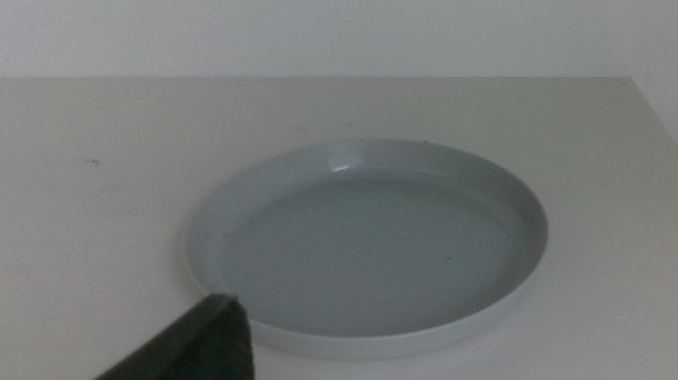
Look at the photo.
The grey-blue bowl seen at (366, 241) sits 32.2 centimetres from the gripper's fingertips.
